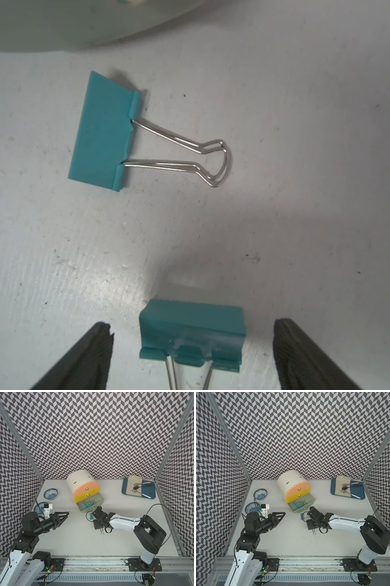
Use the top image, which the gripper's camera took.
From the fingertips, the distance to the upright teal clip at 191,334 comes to 5 mm.
